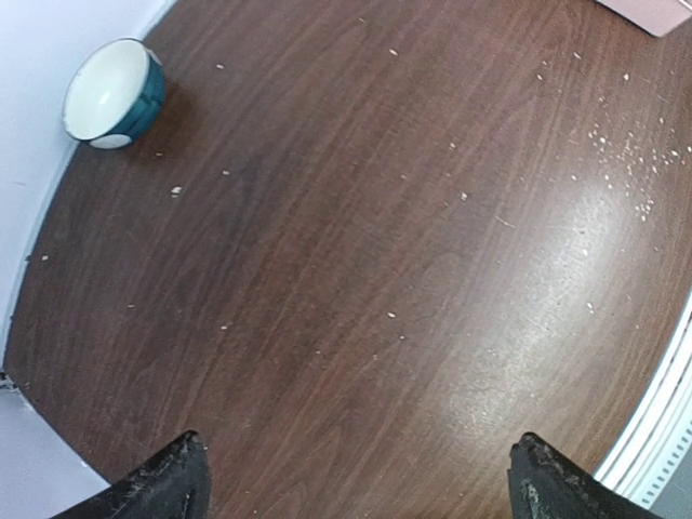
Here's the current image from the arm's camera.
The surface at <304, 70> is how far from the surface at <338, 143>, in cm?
8.8 centimeters
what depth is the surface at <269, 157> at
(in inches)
12.6 inches
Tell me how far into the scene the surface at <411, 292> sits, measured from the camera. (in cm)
31.0 centimeters
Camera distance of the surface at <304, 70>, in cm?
31.9 centimeters
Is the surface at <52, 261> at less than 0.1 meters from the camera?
no
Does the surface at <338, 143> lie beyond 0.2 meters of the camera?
yes
